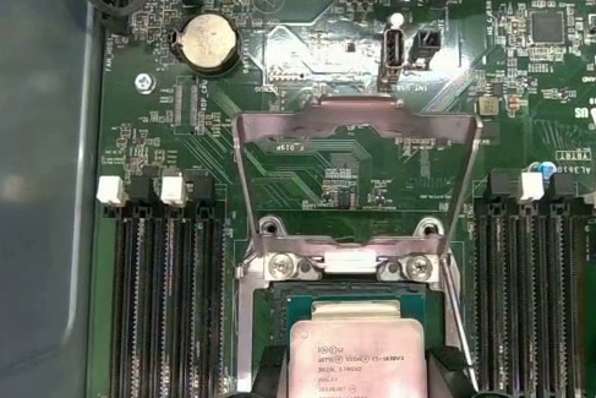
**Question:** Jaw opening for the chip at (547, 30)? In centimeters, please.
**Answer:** It's about 1.2 centimeters across.

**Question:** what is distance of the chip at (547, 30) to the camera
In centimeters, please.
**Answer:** 17.8 centimeters or so.

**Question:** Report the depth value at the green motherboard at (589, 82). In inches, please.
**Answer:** Around 6.9 inches.

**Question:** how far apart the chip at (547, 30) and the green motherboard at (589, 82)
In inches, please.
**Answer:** Approximately 1.0 inches.

